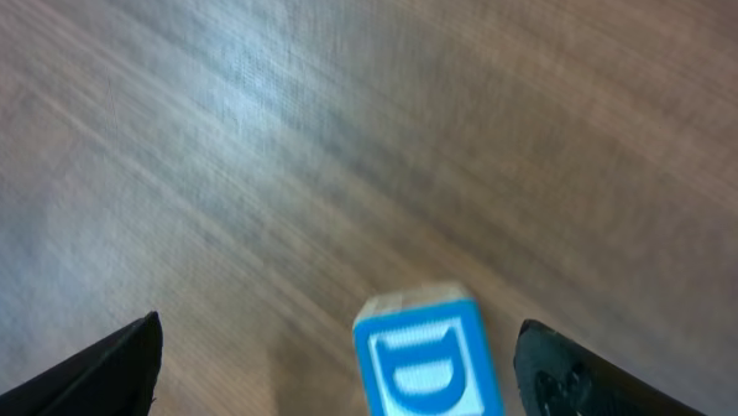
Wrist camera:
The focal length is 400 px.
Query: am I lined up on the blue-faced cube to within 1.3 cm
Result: no
